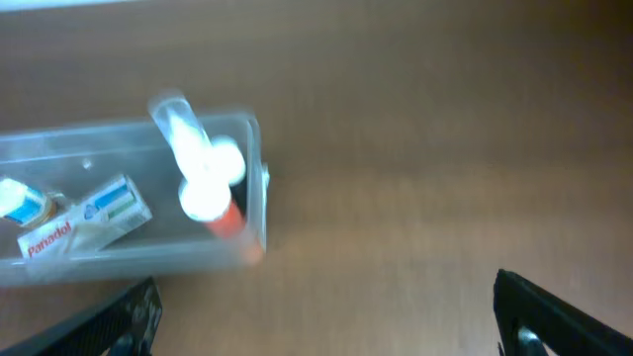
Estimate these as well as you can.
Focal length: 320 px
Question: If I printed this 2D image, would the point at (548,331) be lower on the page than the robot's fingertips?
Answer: Yes.

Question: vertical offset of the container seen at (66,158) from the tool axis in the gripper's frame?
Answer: Down 0.054 m.

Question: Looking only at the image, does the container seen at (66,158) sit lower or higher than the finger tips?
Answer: Higher.

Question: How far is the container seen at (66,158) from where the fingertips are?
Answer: Roughly 0.370 m.

